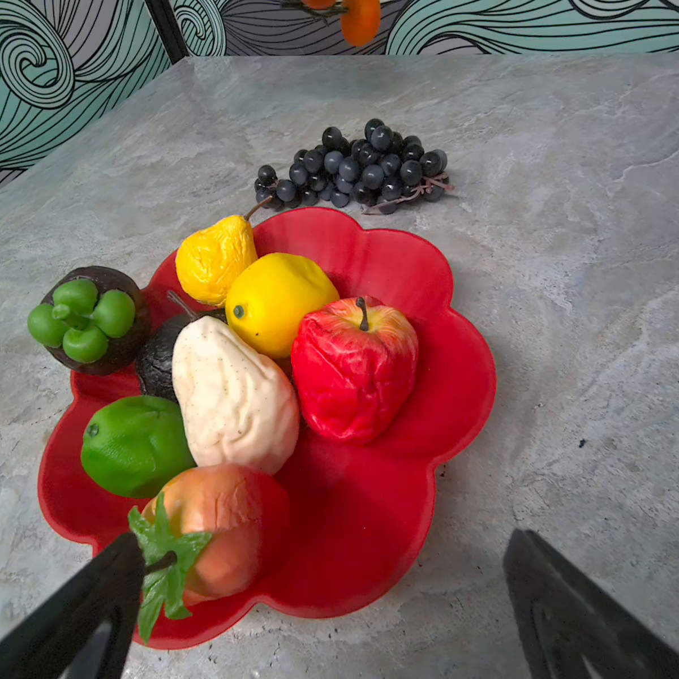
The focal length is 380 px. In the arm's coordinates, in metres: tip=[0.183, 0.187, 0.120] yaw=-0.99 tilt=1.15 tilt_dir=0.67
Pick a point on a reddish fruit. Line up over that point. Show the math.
Reddish fruit: at (229, 516)
Going straight down, the gripper lands at: (352, 590)
Error right in the picture ≈ -0.044 m
Error up in the picture ≈ 0.022 m
Picture right, in the arm's axes = (cos(yaw), sin(yaw)) = (cos(-0.99), sin(-0.99)) = (0.549, -0.836)
Picture up, in the arm's axes = (-sin(yaw), cos(yaw)) = (0.836, 0.549)
Move = error right × picture right + error up × picture up = -0.044 × (0.549, -0.836) + 0.022 × (0.836, 0.549) = (-0.006, 0.049) m
New position = tip + move = (0.183, 0.187) + (-0.006, 0.049) = (0.177, 0.236) m
Distance to move = √((-0.006)² + 0.049²) = 0.049 m
Already lined up (within 0.02 m)? 0.049 ≥ 0.02, so no
